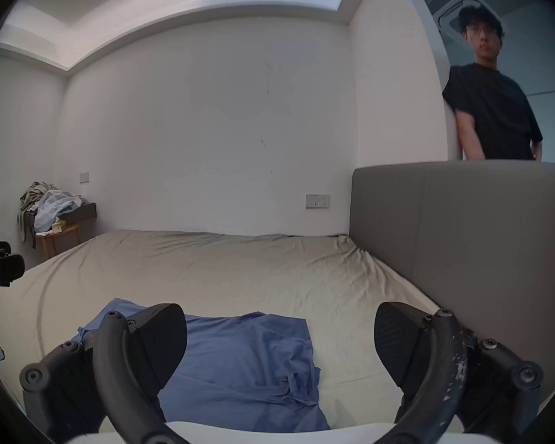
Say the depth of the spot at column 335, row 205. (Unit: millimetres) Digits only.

1362

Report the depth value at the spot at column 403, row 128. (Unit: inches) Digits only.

28.8

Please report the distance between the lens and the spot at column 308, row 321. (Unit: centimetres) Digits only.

53.1

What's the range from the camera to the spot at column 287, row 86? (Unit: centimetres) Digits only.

117.0

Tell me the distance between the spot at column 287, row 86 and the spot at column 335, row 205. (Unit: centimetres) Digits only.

94.7

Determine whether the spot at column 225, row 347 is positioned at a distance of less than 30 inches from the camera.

Yes

